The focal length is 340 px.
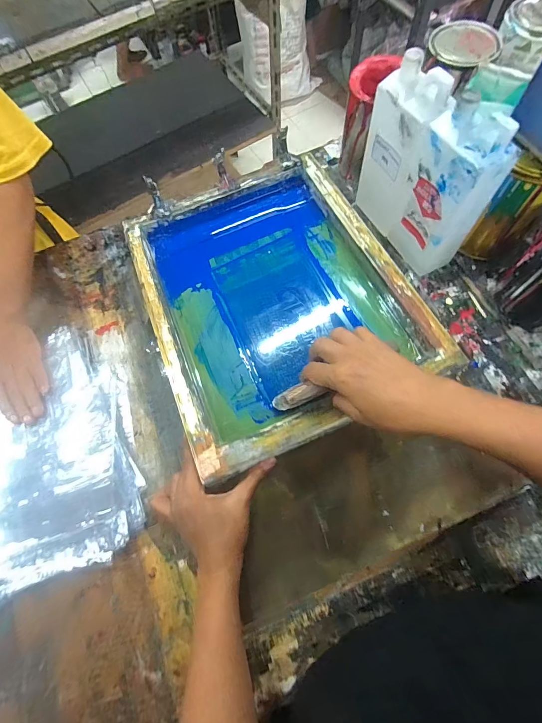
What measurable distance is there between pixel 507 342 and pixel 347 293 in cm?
24.0

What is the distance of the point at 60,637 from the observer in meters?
0.399

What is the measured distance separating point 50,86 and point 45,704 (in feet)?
8.795

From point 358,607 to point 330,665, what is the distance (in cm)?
25.6

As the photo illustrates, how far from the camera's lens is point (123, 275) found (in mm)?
579

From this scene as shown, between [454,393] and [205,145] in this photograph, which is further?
[205,145]

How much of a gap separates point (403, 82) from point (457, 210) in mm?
167

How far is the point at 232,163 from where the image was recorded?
1761 millimetres

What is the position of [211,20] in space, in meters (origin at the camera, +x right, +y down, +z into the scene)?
(-0.226, -1.299, 1.278)

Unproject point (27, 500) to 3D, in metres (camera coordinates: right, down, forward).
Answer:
(-0.318, 0.181, 0.437)

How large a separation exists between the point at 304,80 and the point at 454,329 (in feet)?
6.425

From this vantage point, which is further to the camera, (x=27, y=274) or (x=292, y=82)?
(x=292, y=82)

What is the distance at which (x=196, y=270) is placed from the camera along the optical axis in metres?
0.559

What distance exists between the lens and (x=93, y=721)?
1.202 feet

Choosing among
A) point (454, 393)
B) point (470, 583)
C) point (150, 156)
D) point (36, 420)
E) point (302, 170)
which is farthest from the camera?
point (150, 156)

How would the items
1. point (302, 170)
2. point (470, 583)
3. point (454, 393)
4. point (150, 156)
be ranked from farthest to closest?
point (150, 156) → point (302, 170) → point (470, 583) → point (454, 393)

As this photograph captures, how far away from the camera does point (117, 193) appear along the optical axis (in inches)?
43.50

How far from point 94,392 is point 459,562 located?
516 mm

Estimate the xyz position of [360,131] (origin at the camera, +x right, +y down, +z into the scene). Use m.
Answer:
(0.140, -0.360, 0.525)

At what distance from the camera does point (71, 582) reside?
413mm

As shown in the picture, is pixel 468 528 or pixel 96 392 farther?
pixel 96 392

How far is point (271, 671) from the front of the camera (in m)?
0.371

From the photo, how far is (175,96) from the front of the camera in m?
1.101
